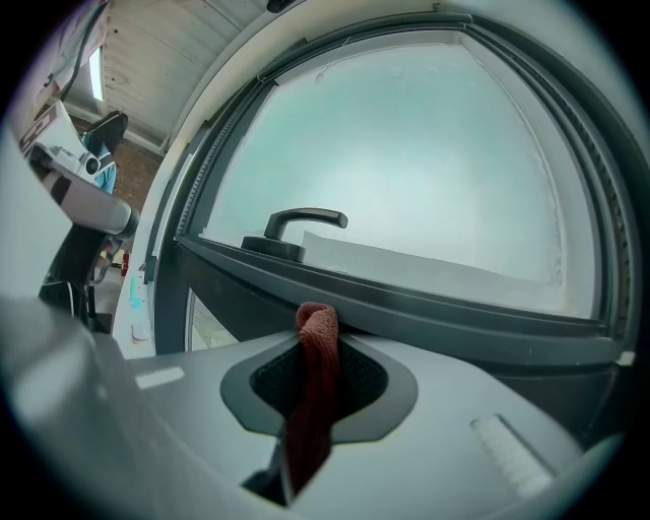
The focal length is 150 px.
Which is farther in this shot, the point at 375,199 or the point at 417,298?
the point at 375,199

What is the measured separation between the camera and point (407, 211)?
161 mm

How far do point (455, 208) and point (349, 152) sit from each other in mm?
171

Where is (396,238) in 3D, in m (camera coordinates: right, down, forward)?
(0.082, -0.019, 0.163)

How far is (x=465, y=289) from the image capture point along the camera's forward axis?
12.0 cm

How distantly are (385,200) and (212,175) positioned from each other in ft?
1.759

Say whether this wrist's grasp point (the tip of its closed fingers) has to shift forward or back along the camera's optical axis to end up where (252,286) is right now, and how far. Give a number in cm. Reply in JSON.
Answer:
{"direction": "forward", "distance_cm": 5.1}

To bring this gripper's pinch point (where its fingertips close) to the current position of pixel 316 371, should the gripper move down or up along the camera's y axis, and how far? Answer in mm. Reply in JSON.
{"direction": "down", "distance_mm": 20}

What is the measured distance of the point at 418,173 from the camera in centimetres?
16.1

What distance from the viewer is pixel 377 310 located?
0.328 ft

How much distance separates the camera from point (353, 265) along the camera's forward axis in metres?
0.180

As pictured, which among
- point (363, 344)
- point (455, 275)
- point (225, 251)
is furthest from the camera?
point (225, 251)

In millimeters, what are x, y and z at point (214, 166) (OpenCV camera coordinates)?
(-363, -296, 404)

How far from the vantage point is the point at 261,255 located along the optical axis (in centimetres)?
18.3

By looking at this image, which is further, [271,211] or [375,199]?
[271,211]

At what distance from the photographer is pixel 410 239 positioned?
0.155 metres

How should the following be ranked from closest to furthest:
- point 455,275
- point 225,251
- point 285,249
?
point 455,275
point 285,249
point 225,251

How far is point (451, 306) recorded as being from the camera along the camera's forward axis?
0.255 feet

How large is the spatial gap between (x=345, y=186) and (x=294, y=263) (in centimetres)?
13.2

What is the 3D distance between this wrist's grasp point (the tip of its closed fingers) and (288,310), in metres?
0.033

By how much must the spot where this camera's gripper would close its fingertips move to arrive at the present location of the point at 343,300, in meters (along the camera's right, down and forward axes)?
(0.021, -0.020, 0.001)

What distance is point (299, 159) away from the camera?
267mm

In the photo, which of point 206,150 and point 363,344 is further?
point 206,150

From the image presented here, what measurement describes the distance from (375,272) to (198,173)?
58.8cm

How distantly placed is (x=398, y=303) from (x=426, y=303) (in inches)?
0.71

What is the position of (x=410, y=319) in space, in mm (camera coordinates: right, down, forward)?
(58, 43, 90)

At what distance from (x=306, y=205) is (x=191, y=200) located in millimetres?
425
